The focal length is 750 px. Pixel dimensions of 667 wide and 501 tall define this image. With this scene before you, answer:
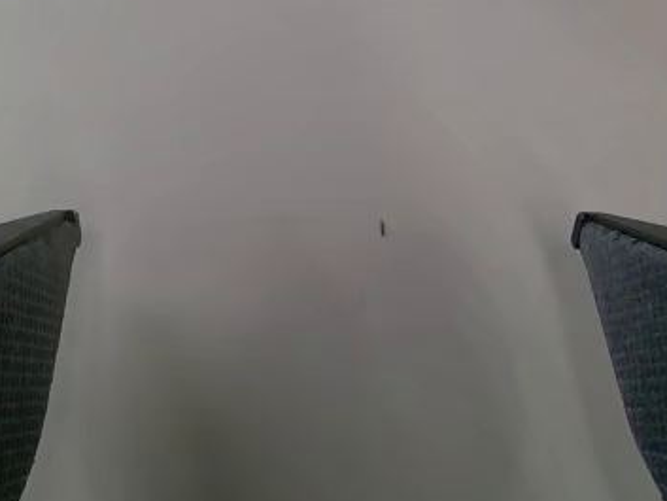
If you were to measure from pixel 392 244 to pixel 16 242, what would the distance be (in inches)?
2.40

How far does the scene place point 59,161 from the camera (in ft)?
0.394

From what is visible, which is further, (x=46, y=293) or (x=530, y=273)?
(x=530, y=273)

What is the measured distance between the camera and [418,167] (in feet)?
0.424

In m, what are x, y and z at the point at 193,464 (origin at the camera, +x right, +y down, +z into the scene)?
(-0.018, 0.028, 0.099)

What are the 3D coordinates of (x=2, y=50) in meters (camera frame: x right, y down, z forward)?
(-0.061, -0.037, 0.130)

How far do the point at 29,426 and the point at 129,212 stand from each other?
1.78 inches

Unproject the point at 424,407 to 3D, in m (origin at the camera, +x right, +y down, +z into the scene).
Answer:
(0.012, 0.022, 0.109)

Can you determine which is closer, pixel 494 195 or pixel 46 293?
pixel 46 293

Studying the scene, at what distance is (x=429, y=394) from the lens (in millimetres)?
110

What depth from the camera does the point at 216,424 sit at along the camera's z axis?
10.2 centimetres

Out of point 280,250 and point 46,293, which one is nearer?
point 46,293

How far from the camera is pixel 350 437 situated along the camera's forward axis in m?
0.105

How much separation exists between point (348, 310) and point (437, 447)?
23mm

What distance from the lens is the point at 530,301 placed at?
0.393 ft

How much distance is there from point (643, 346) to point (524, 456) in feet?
0.088

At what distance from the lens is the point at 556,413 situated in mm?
111

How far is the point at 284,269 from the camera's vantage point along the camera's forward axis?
117mm

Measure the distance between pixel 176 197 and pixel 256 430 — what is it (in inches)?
1.56

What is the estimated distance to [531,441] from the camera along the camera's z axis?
0.356 ft

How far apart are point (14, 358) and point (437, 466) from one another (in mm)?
58
